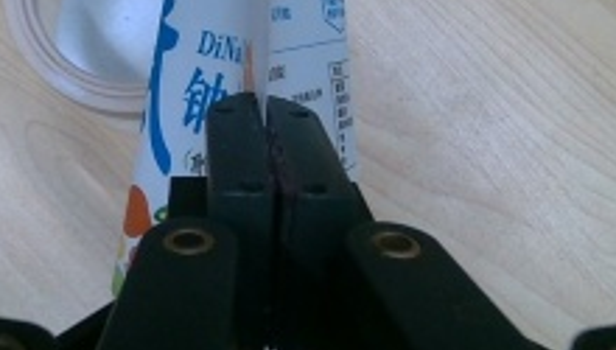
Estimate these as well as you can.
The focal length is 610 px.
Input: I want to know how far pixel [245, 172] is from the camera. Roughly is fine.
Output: about 0.09 meters
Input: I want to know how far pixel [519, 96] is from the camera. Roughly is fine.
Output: about 0.29 meters
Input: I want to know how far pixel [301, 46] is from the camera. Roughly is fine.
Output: about 0.13 meters
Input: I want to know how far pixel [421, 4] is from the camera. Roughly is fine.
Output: about 0.28 meters
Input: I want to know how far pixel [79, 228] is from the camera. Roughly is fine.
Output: about 0.26 meters
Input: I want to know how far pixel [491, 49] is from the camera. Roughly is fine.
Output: about 0.29 meters
